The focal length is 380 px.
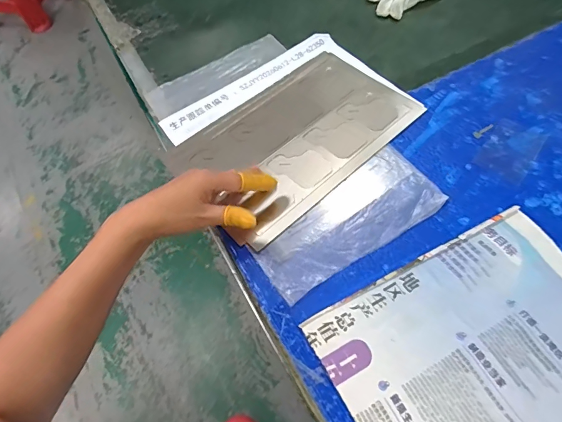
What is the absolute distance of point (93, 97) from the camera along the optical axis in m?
1.711

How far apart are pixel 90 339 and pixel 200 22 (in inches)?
20.70

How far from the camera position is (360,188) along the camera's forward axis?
455 millimetres

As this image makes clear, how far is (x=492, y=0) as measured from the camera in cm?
61.9

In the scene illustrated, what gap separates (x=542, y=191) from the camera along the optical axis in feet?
1.432

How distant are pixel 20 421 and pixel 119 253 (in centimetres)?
15.8

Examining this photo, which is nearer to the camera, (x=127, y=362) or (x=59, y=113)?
(x=127, y=362)

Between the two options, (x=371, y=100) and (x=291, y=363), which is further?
(x=371, y=100)

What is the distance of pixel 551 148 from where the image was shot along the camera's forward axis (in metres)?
0.462

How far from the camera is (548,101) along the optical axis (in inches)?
19.69

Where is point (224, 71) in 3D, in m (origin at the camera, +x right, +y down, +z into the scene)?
(-0.087, -0.215, 0.589)

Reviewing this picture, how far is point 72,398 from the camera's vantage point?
3.539ft

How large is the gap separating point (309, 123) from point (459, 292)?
275 mm

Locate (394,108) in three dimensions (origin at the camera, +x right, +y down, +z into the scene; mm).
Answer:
(152, -137, 510)

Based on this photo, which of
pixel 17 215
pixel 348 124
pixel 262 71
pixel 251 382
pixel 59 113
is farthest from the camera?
pixel 59 113

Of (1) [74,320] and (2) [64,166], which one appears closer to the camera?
(1) [74,320]

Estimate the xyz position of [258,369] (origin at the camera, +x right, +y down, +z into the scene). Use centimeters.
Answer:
(-6.3, 44.5, 108.2)

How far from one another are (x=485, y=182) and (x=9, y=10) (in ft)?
8.709

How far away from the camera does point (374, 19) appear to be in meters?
0.616

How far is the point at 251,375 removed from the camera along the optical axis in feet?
3.529

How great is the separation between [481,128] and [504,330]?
0.255 metres

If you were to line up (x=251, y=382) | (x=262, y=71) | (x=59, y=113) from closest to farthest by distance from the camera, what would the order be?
(x=262, y=71), (x=251, y=382), (x=59, y=113)

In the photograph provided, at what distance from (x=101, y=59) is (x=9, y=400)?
1.818m
